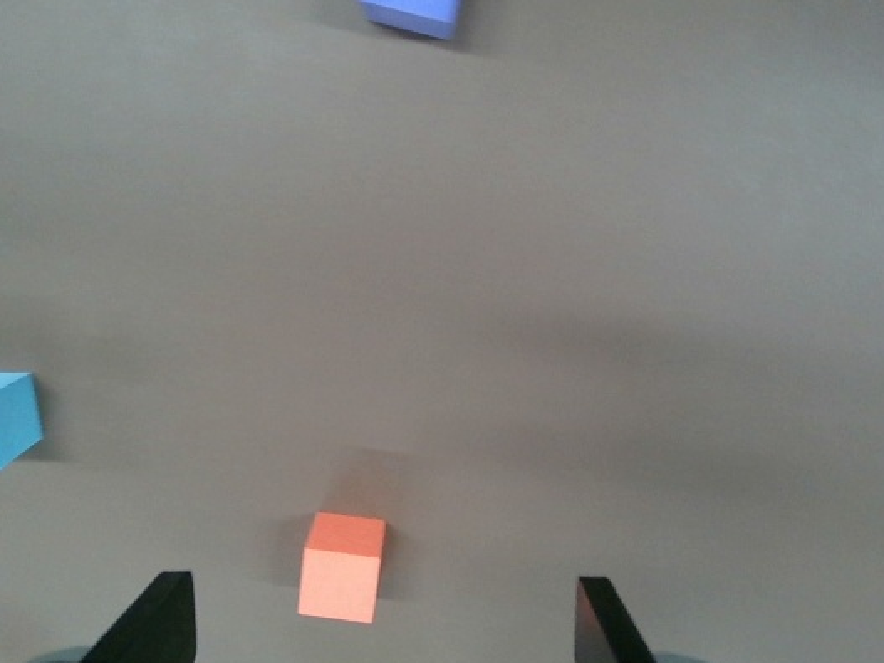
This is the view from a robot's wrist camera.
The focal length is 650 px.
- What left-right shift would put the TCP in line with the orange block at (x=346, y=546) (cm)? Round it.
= left: 6
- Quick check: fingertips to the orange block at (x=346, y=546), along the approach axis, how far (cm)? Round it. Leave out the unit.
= 35
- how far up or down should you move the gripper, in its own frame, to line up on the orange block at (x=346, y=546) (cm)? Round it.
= down: 14
